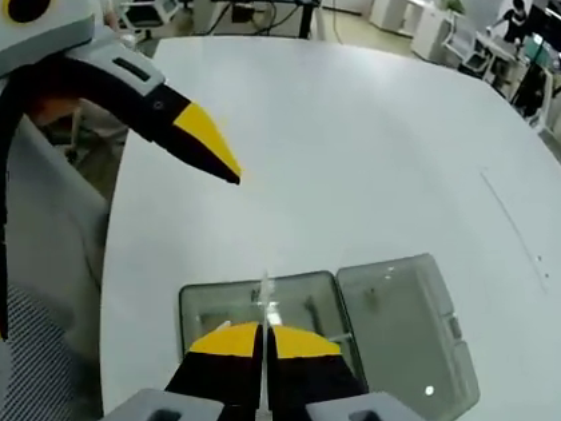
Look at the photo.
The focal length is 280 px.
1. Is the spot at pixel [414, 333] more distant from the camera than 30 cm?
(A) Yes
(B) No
(B)
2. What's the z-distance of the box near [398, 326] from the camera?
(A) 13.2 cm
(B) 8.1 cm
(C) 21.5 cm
(C)
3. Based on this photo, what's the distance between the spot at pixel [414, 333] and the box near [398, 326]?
1.8 cm
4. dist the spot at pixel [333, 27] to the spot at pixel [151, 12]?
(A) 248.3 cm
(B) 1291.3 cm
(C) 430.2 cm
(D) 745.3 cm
(A)
